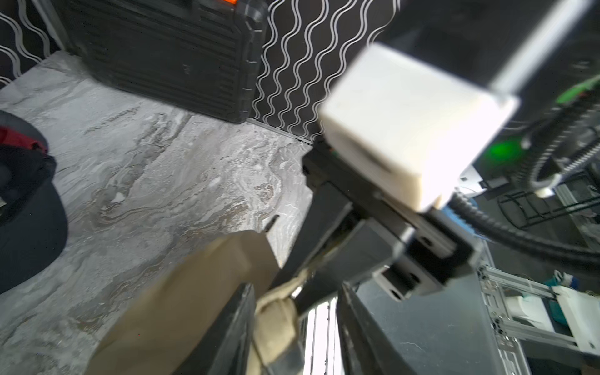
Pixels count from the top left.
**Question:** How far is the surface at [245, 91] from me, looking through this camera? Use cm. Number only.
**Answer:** 49.0

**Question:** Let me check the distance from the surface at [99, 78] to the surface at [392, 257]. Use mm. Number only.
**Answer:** 680

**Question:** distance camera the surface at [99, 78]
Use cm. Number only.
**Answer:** 48.5

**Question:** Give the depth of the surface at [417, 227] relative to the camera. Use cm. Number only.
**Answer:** 11.0

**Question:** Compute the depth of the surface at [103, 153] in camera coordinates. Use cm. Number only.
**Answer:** 43.3

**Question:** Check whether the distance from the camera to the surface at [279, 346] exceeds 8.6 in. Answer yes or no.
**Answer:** no

